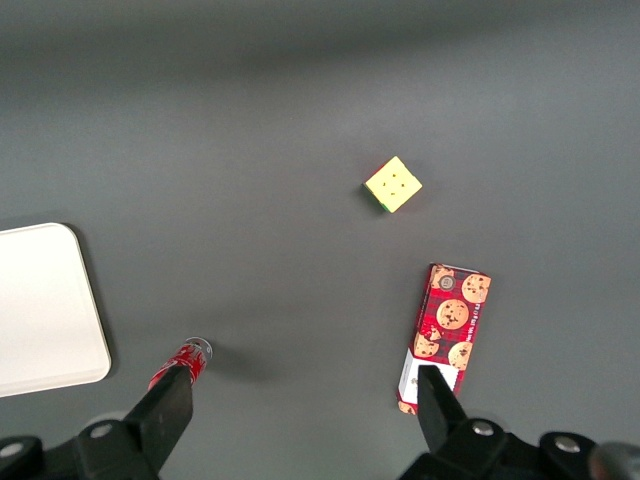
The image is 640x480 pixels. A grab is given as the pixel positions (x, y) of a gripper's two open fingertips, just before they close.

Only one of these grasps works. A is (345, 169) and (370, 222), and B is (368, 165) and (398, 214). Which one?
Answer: B

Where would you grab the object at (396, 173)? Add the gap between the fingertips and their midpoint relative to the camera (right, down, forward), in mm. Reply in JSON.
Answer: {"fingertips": [[370, 202], [410, 166]], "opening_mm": 77, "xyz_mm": [94, -80, 558]}

